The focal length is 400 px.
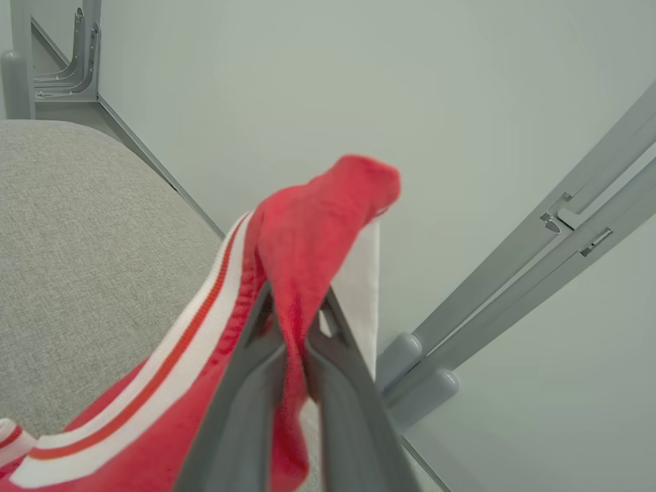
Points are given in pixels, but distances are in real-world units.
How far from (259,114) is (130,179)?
0.299m

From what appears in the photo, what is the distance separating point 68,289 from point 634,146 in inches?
18.98

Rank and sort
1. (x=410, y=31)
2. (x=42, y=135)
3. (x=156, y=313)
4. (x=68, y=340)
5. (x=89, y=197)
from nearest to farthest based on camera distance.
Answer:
(x=68, y=340) → (x=156, y=313) → (x=89, y=197) → (x=42, y=135) → (x=410, y=31)

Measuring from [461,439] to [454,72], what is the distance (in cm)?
47.0

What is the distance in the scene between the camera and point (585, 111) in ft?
1.299

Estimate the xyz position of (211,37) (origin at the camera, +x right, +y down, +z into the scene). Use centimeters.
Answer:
(-19.1, -34.1, 63.7)

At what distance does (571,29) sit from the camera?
0.385 meters

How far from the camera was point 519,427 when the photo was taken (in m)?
0.511

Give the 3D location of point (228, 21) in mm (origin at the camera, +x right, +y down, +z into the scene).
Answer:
(-154, -349, 608)

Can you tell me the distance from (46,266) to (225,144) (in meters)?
0.466

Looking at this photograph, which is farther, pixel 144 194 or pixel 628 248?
pixel 628 248

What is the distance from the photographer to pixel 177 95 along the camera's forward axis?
723 mm

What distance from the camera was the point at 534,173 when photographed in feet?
1.423

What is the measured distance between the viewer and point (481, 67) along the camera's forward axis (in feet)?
1.424

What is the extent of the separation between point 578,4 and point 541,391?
0.399m

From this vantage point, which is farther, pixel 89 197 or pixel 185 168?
pixel 185 168

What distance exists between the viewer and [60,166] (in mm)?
339

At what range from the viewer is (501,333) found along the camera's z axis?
495 mm

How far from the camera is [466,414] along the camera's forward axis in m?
0.551

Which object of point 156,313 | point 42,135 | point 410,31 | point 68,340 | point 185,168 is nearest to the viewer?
point 68,340

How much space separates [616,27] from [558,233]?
18.9 centimetres

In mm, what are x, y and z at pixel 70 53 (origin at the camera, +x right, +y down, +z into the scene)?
(-624, -471, 900)

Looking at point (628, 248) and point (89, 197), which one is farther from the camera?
point (628, 248)
